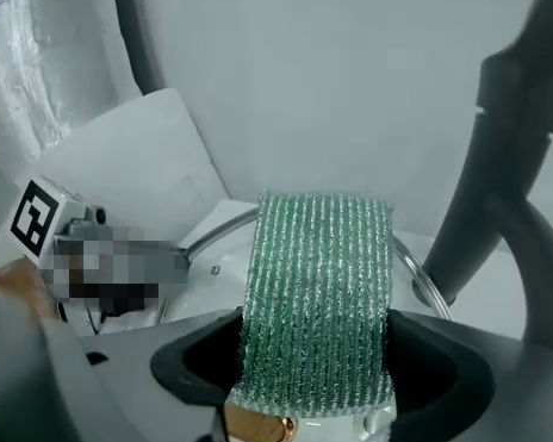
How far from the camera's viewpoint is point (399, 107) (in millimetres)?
127

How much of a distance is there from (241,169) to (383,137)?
24.7cm

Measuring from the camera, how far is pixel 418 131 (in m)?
0.127

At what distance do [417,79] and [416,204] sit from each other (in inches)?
5.26

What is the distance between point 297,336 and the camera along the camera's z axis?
0.073 m

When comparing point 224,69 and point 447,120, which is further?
point 224,69

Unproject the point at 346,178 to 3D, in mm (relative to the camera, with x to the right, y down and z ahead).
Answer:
(86, -55, 211)

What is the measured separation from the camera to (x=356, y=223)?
8.7 centimetres

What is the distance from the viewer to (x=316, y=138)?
0.205m

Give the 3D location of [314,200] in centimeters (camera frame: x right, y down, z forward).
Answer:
(2.0, -1.1, 9.6)

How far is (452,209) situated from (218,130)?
1.116ft

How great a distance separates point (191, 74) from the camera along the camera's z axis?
0.818 feet

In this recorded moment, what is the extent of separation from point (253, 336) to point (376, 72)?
8.72 inches

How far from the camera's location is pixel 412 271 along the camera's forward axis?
11.8 cm

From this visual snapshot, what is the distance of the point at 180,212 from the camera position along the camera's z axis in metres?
0.336

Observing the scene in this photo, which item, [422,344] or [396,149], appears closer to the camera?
[422,344]

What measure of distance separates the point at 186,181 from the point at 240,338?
0.326 m

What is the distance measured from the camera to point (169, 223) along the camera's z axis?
1.061ft

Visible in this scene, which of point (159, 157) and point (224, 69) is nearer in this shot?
point (224, 69)

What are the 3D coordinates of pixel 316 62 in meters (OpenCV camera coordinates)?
(0.034, -0.166, 0.149)

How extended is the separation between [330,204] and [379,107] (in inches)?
5.17

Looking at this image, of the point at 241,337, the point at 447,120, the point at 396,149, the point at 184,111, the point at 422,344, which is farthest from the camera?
the point at 184,111

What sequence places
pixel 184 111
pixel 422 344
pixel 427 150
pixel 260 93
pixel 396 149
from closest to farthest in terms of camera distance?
pixel 422 344 < pixel 427 150 < pixel 396 149 < pixel 260 93 < pixel 184 111
